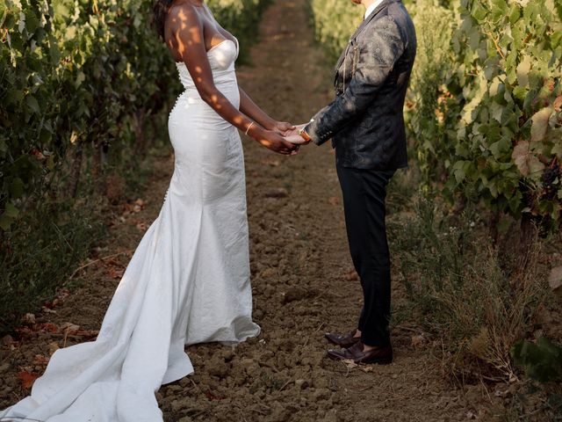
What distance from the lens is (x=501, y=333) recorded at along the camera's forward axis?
3.97 metres

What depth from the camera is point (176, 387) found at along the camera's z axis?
13.3 feet

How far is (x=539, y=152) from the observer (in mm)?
4250

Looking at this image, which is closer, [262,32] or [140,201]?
[140,201]

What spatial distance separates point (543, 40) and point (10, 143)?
10.5 feet

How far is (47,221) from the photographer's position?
18.0 ft

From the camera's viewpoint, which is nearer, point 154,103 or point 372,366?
point 372,366

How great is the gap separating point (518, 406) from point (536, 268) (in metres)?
1.18

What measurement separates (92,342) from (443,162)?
345 centimetres

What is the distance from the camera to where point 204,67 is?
167 inches

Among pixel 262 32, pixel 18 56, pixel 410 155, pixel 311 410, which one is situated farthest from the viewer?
pixel 262 32

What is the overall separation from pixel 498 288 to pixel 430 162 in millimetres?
2432

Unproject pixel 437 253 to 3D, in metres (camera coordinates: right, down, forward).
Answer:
(1.01, 0.27, 4.93)

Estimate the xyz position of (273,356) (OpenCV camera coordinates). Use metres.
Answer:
(-0.04, 0.85, 4.49)

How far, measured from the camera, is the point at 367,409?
12.8ft

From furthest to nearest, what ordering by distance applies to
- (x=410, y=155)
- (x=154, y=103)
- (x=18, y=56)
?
(x=154, y=103), (x=410, y=155), (x=18, y=56)

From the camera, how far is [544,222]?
4801mm

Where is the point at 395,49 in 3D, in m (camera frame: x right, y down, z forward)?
(0.59, -0.83, 3.94)

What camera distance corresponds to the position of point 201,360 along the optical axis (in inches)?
173

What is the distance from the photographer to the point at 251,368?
425cm

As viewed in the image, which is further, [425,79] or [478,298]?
[425,79]

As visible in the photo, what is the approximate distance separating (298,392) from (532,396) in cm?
117

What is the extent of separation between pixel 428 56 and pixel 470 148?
1364mm
